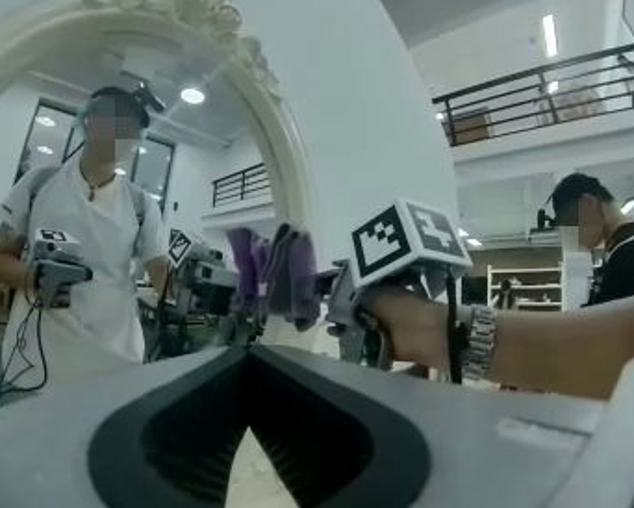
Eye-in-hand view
Pixel (188, 377) is how far from the camera? Give it in millimetres. Digits only.
=> 81
What's the distance to pixel (60, 34) from the camera position? Give it in millimetres. Digits only.
=> 150
How far back is pixel (360, 91) relative to pixel (52, 30), as seen by the camera? Give it in millimetres. Digits only.
=> 530
Estimate the distance between the camera and pixel (421, 240). Give it in millimetres. Digits only.
=> 231
Distance of pixel (360, 91) relative to pixel (418, 319)? Give it in millimetres. Digits only.
=> 633
depth of pixel (488, 117)
Give it in millimetres. Digits only.
=> 3385
